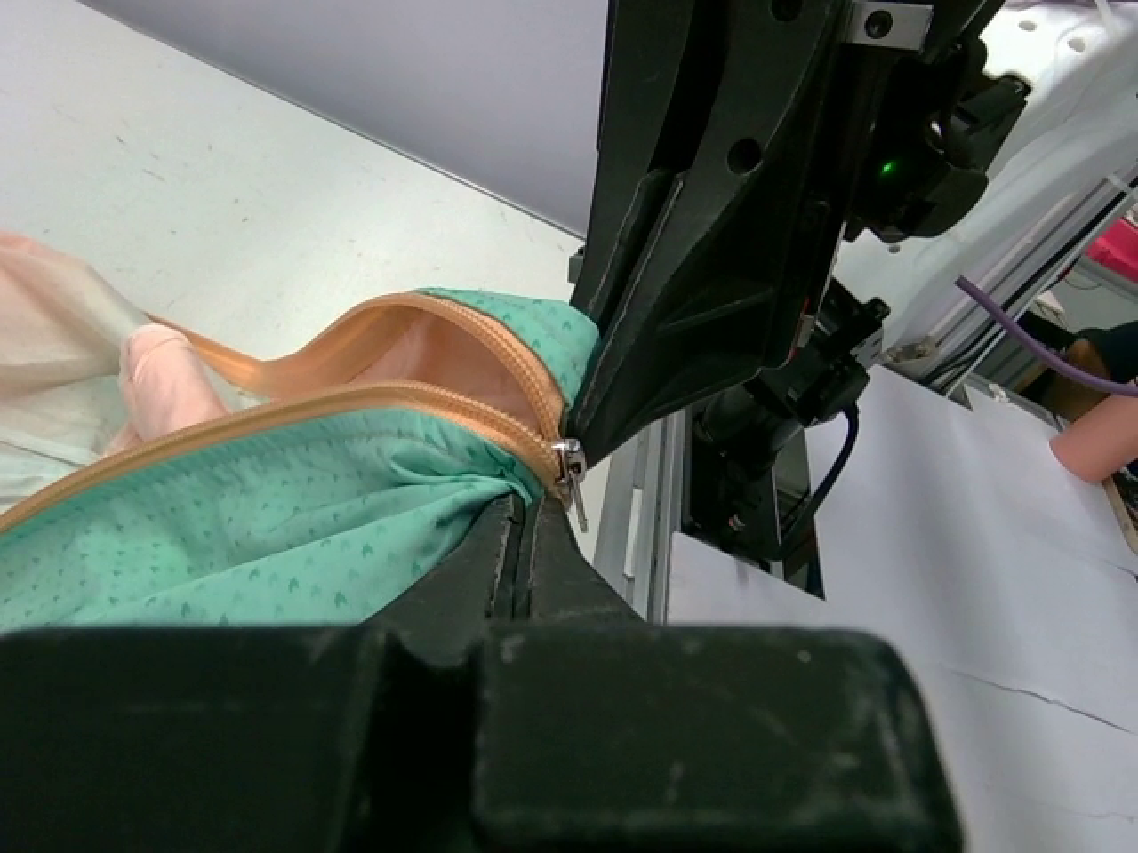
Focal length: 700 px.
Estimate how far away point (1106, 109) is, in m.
0.379
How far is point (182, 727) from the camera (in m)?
0.032
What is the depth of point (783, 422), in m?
0.483
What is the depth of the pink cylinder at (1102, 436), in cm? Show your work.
Physical span ≈ 6.2 cm
Opposite edges: (1086, 415), (1124, 464)
Apparent span = √((1124 − 1086)² + (464 − 415)²) = 62 px
Depth = focal length × physical span / apparent span = 700 × 6.2 / 62 = 70.0 cm
